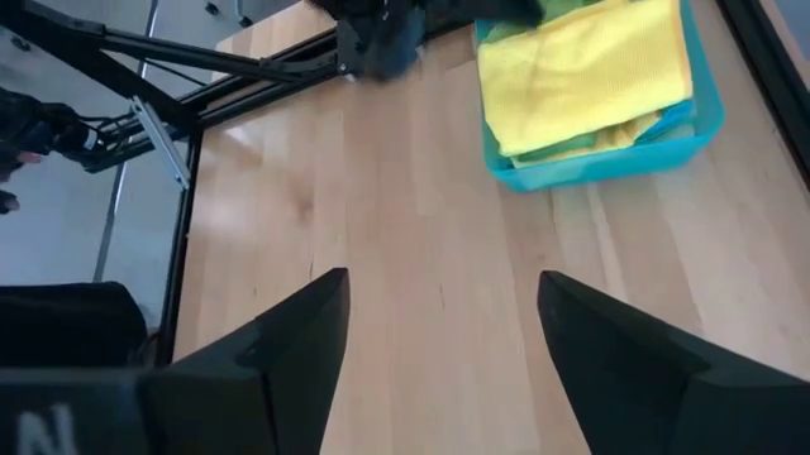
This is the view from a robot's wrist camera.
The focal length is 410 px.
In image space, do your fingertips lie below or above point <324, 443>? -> above
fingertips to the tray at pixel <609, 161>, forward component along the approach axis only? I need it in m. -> 0.264
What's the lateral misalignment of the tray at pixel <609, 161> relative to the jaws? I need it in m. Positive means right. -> 0.174
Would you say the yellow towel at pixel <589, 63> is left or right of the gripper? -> right
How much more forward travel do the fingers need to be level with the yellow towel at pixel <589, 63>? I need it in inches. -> 10.8
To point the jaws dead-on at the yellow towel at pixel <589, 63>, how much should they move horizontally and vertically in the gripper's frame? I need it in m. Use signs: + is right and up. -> [0.147, 0.064]
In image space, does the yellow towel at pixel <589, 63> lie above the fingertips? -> yes
